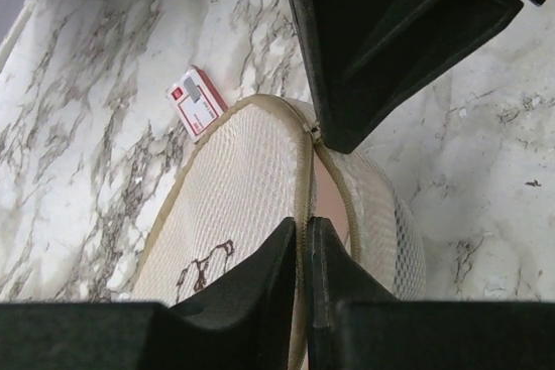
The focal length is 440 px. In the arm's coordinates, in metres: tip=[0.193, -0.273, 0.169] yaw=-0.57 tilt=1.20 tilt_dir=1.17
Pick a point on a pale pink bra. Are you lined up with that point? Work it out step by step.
Pale pink bra: pixel (330, 197)
Going straight down, the gripper lands at: (399, 259)
Offset right in the picture ≈ 0.004 m
Offset up in the picture ≈ 0.013 m
Picture right, in the arm's axes = (cos(yaw), sin(yaw)) = (cos(-0.57), sin(-0.57)) = (0.842, -0.540)
Picture up, in the arm's axes = (-sin(yaw), cos(yaw)) = (0.540, 0.842)
Move = offset right × picture right + offset up × picture up = 0.004 × (0.842, -0.540) + 0.013 × (0.540, 0.842) = (0.010, 0.009) m
Goal = tip + move = (0.193, -0.273) + (0.010, 0.009) = (0.203, -0.264) m
Length of the move = √(0.010² + 0.009²) = 0.013 m
Lined up (within 0.02 m)? 0.013 < 0.02, so yes
